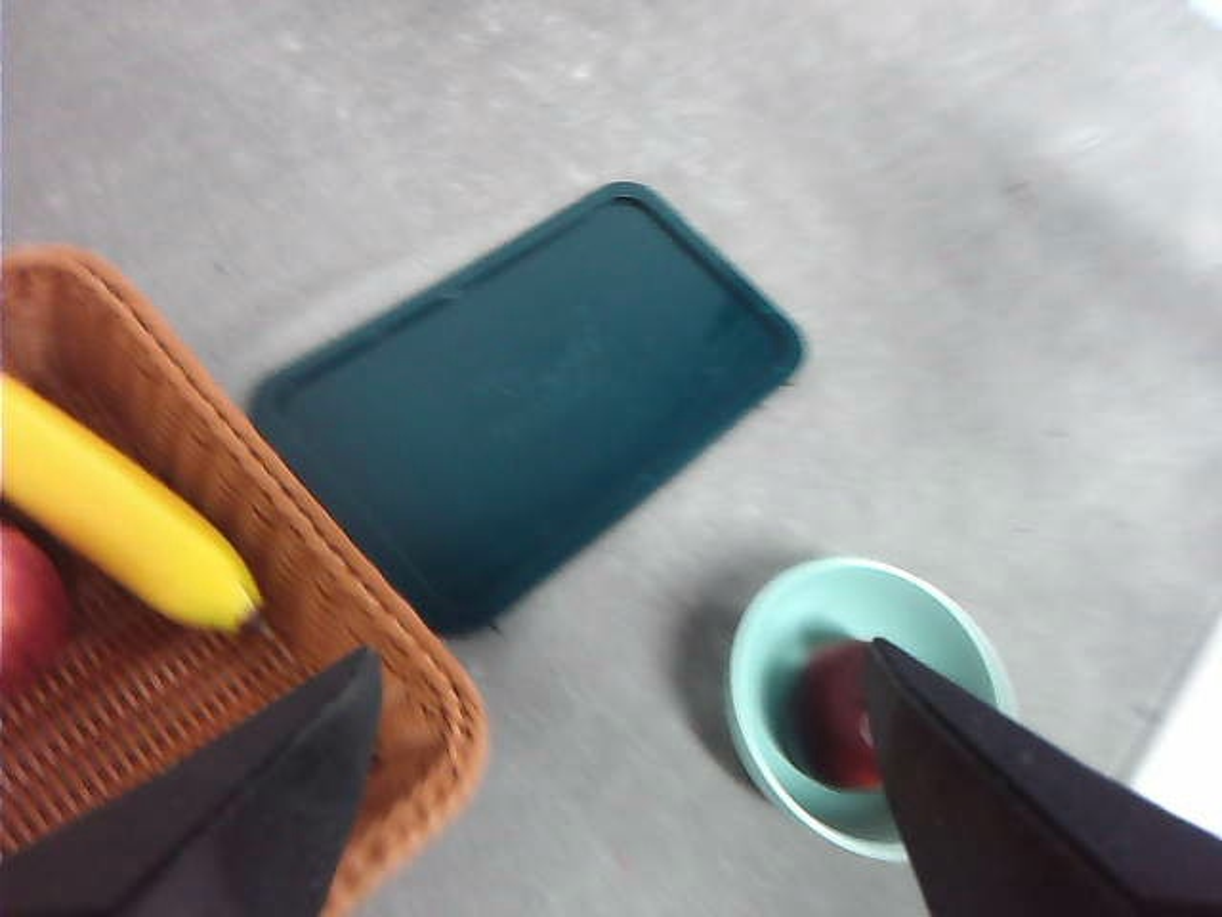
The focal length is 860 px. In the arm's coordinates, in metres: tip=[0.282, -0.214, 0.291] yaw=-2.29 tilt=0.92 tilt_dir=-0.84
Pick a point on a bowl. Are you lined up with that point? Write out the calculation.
Bowl: pixel (764, 650)
Going straight down, the gripper lands at: (525, 884)
Offset right in the picture ≈ 0.104 m
Offset up in the picture ≈ 0.098 m
Picture right, in the arm's axes = (cos(yaw), sin(yaw)) = (cos(-2.29), sin(-2.29)) = (-0.659, -0.752)
Picture up, in the arm's axes = (-sin(yaw), cos(yaw)) = (0.752, -0.659)
Move = offset right · picture right + offset up · picture up = 0.104 · (-0.659, -0.752) + 0.098 · (0.752, -0.659) = (0.005, -0.143) m
Target = tip + move = (0.282, -0.214) + (0.005, -0.143) = (0.287, -0.357) m
Distance to move = √(0.005² + (-0.143)²) = 0.143 m
Lined up (within 0.02 m)? 0.143 ≥ 0.02, so no
